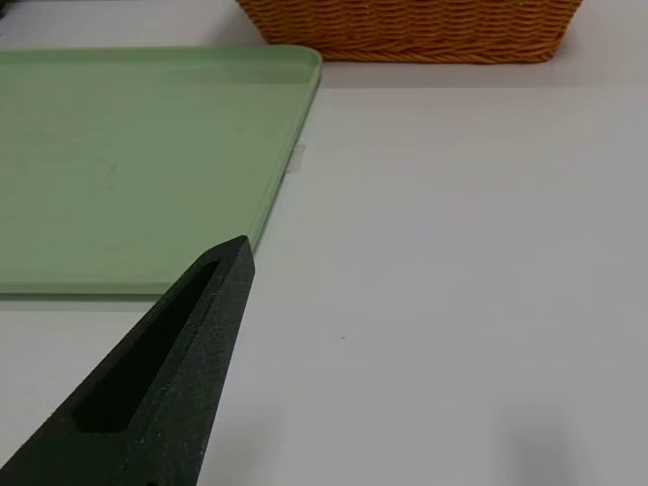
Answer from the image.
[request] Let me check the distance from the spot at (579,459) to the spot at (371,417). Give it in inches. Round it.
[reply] 3 in.
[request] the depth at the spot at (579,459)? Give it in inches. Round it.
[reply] 7 in.
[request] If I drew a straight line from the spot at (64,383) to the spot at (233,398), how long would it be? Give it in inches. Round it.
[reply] 3 in.
